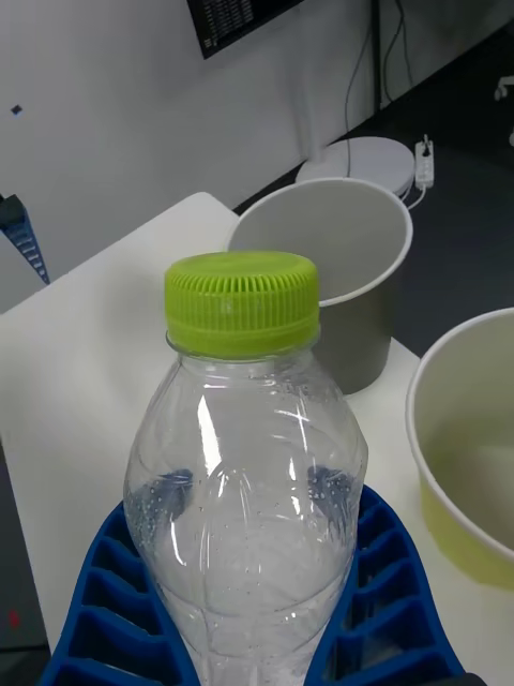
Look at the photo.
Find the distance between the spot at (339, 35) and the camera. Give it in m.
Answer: 1.95 metres.
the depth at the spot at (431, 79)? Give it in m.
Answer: 2.48 metres.
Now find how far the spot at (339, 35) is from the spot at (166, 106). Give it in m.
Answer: 0.93 metres.
